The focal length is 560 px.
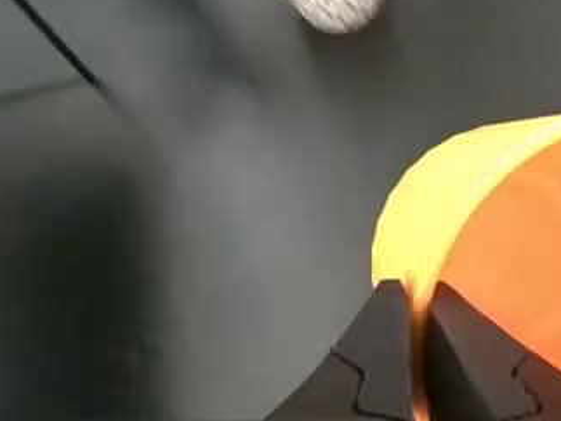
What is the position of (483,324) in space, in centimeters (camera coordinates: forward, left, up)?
(7.9, -3.0, -1.7)

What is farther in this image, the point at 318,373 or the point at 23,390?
the point at 23,390

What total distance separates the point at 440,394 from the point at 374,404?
0.025 m

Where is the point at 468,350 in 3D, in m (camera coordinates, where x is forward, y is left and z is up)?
(0.071, -0.025, -0.018)

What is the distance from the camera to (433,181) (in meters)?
0.117

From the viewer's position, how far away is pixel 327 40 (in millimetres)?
413

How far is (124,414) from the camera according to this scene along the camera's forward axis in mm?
355

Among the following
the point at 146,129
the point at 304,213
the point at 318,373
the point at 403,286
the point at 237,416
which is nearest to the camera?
the point at 318,373

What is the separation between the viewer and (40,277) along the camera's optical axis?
1.323 ft

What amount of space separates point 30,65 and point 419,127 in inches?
12.19

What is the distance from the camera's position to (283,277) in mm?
359

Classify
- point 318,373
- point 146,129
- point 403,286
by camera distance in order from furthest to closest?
point 146,129 > point 403,286 > point 318,373

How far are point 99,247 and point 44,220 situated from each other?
1.98 inches

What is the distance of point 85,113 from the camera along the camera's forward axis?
1.450 feet

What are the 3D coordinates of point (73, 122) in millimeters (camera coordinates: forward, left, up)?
(441, 150, 65)

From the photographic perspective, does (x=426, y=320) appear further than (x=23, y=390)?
No

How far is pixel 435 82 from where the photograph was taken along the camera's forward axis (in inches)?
14.92

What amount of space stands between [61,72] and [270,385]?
292 mm

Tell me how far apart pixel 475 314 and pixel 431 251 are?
0.042 feet

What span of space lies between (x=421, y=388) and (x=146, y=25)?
42.6 cm

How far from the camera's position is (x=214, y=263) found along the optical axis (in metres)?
0.374

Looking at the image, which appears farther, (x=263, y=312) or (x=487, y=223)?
(x=263, y=312)

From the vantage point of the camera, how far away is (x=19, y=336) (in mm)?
392
